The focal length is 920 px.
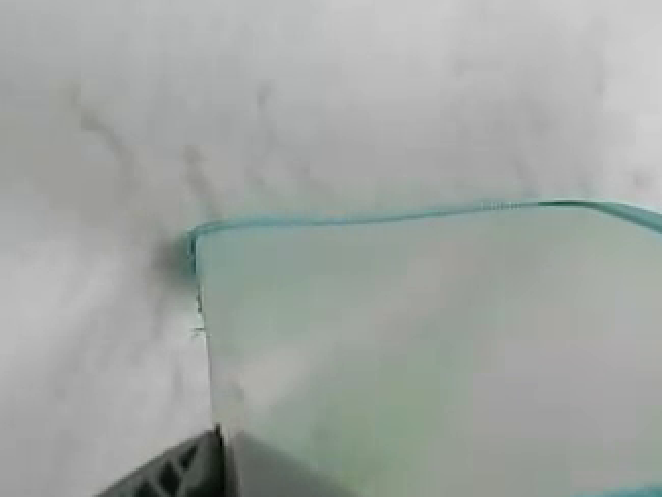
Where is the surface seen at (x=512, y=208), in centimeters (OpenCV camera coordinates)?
(5.3, -1.1, 27.2)

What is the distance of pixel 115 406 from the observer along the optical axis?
10.51 inches

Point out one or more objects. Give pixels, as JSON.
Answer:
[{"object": "pouch", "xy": [483, 375]}]

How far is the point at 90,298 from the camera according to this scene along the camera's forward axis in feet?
0.886

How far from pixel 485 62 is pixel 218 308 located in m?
0.111

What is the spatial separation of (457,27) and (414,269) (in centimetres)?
7.9

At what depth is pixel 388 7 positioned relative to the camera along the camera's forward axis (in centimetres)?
28.5

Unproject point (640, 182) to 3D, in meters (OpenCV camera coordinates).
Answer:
(0.092, -0.020, 0.283)

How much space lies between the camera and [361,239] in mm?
262

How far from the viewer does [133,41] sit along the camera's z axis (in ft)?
0.918

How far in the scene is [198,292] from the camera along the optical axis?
0.266 m

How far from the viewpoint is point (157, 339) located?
27.0cm

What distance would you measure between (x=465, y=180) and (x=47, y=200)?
126mm

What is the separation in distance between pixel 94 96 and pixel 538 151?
5.32 inches

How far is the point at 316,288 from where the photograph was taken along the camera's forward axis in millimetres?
255
